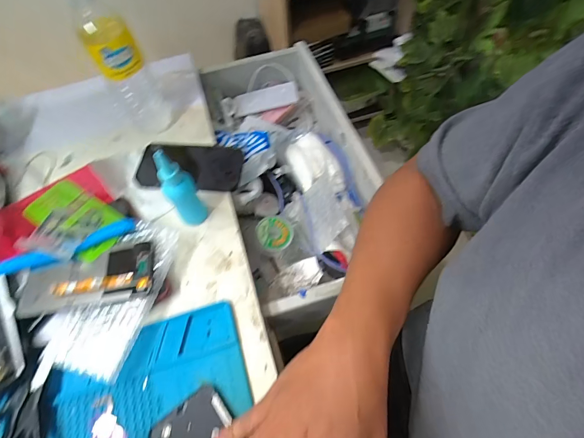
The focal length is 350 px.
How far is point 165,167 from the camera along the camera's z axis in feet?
1.23

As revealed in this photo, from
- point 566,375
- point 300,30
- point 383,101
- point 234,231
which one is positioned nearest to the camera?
point 566,375

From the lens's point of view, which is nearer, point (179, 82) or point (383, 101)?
point (179, 82)

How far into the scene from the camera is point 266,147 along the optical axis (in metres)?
0.54

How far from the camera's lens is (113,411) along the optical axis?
1.155 feet

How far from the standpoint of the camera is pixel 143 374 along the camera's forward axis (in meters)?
0.37

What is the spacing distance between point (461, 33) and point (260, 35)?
638mm

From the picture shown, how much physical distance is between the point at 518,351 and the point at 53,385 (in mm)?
431

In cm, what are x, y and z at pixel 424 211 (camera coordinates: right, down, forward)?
(14.1, -0.8, 38.1)

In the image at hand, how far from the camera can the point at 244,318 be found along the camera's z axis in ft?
1.29

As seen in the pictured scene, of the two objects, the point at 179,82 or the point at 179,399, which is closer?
the point at 179,399

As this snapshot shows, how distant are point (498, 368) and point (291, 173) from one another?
38.6cm

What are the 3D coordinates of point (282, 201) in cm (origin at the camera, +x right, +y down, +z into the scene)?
(-1.6, -2.7, 55.6)

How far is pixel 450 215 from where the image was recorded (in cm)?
36.3

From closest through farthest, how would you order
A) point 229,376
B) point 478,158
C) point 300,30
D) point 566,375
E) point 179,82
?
point 566,375 → point 478,158 → point 229,376 → point 179,82 → point 300,30

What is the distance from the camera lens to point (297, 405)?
0.29 m

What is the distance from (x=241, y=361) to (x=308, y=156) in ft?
1.10

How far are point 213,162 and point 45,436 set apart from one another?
0.38 m

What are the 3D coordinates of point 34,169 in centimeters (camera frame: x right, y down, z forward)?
(-38.8, -7.4, 51.8)

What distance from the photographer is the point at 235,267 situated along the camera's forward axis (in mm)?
426

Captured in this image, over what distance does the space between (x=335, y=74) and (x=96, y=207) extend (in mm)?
906

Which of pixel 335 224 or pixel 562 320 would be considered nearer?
pixel 562 320

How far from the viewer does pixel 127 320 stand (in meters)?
0.38
